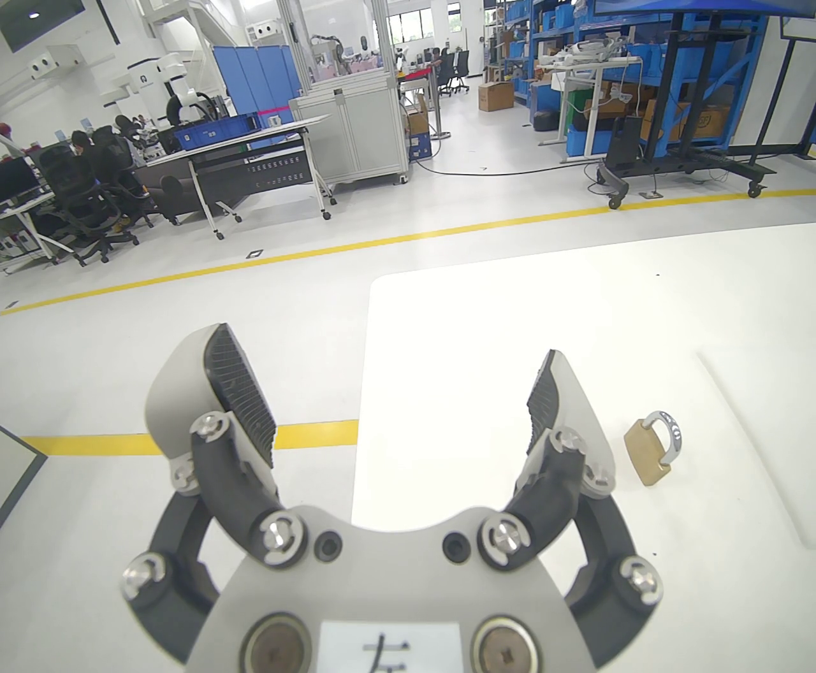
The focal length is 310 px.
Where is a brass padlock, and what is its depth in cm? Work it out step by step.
Position in the image: (650, 459)
Edges: (642, 419), (668, 471)
Apparent size = √((668 − 642)² + (471 − 419)²) = 58 px
True size ≈ 4.3 cm
Distance from the camera = focal length × true size / apparent size = 310 × 4.3 / 58 = 23.0 cm
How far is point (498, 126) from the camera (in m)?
4.478
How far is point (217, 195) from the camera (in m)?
2.779
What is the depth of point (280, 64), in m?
5.086
